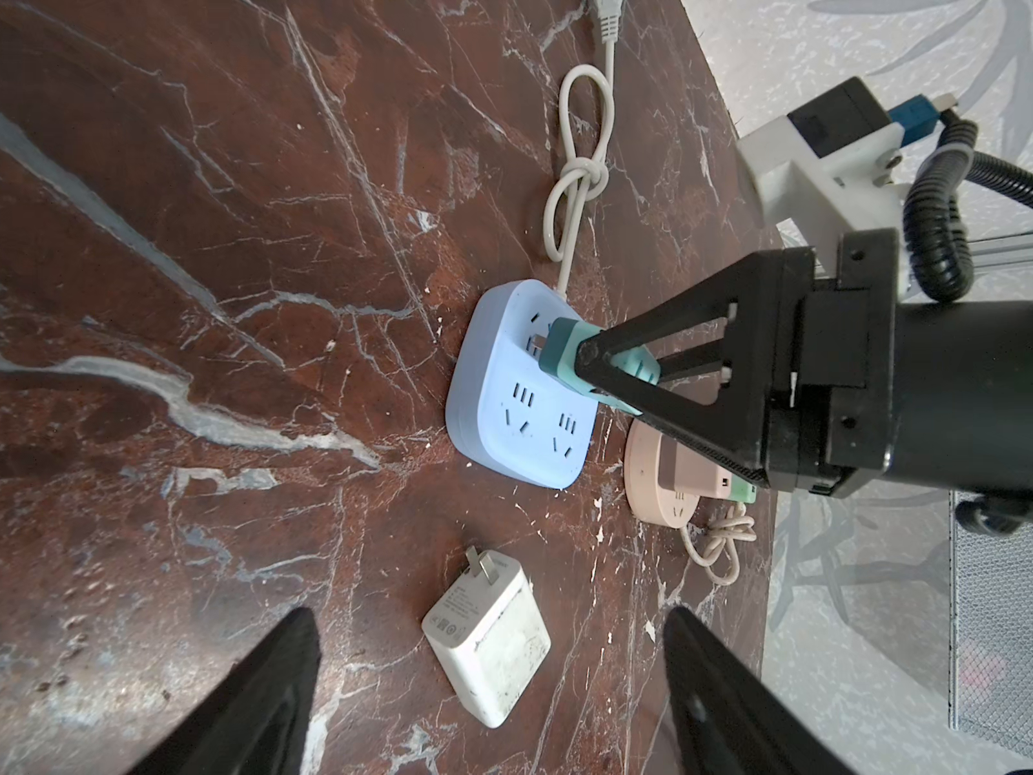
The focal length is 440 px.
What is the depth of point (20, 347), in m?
0.126
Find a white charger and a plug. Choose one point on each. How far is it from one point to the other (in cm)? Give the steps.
White charger: pixel (487, 633), depth ~ 21.4 cm
Plug: pixel (569, 332), depth ~ 20.2 cm
Offset in the image plane ~ 14.2 cm
Depth offset = 21.4 - 20.2 = 1.2 cm
Distance = sqrt(offset in the image plane**2 + depth offset**2) = sqrt(14.2**2 + 1.2**2) = 14.3 cm
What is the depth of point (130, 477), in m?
0.143
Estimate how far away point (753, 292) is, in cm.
14.4
